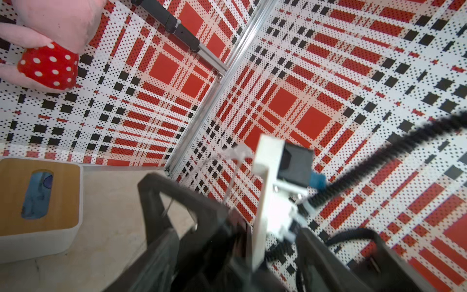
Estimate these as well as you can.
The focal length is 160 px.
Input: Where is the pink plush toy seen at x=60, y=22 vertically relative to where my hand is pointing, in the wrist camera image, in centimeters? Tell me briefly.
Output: Move 13 centimeters up.
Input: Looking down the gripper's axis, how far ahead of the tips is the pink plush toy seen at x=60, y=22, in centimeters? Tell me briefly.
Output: I'd say 25 centimeters.
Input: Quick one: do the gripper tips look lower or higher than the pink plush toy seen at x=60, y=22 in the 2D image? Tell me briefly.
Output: The gripper tips are lower in the 2D image.
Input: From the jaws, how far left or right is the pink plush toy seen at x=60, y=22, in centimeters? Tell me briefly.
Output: That's 27 centimeters to the left.
